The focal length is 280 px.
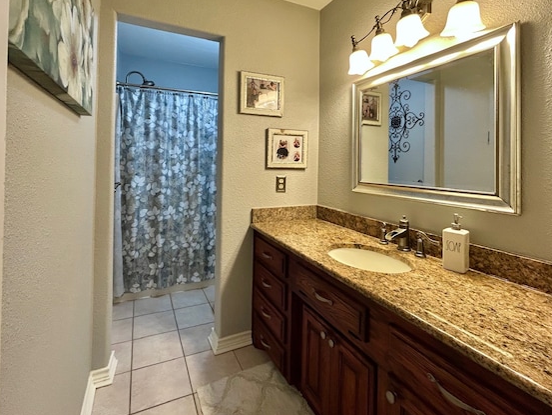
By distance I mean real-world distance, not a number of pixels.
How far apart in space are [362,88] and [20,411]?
1934mm

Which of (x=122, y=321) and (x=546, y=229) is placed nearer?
(x=546, y=229)

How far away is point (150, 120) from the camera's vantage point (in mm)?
2556

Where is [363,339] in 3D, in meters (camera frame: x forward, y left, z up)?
(1.01, -0.31, -0.46)

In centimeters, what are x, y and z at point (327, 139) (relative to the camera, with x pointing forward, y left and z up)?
(203, -38, 50)

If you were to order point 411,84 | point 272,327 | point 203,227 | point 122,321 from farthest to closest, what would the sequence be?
1. point 203,227
2. point 122,321
3. point 272,327
4. point 411,84

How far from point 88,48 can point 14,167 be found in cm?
75

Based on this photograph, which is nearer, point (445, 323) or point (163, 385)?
point (445, 323)

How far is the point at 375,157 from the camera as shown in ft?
5.47

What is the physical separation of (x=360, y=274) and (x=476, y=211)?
0.57 m

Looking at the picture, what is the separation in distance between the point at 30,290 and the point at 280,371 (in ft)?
4.36

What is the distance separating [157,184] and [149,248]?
0.60 meters

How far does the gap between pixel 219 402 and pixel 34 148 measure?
4.72 feet

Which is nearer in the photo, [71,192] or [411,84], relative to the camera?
[71,192]

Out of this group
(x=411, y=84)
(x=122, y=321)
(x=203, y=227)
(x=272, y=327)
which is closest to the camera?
(x=411, y=84)

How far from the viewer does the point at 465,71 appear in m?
1.18

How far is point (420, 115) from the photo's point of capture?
1380mm

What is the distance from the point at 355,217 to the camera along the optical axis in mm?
1772

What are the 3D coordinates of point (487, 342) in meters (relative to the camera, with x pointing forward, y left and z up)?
(0.66, -0.48, -0.31)

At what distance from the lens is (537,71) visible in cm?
97

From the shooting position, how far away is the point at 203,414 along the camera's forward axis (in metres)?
1.44

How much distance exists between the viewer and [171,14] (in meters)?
1.66

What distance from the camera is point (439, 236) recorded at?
1.30 meters
